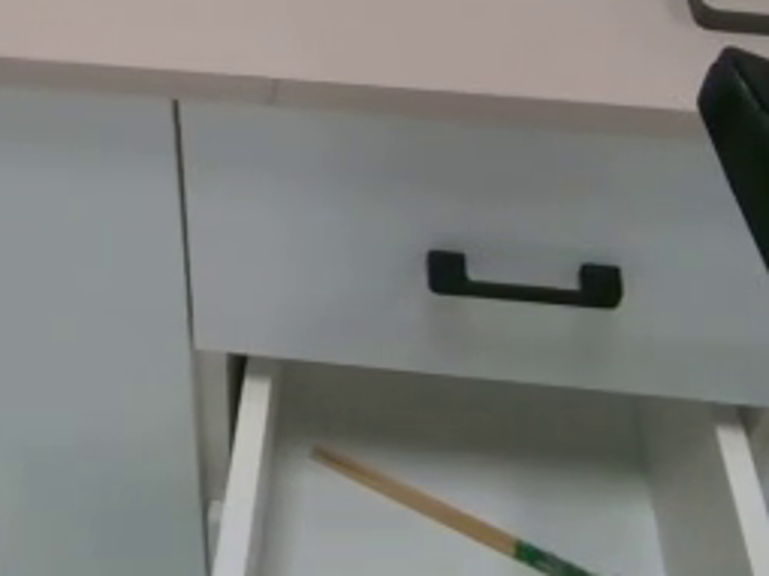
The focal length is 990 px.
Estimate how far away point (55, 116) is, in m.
0.489
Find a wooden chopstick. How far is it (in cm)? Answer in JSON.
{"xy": [351, 468], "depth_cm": 73.9}
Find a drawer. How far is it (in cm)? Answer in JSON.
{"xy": [613, 477], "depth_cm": 73.8}
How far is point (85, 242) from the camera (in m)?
0.552
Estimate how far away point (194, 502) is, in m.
0.723
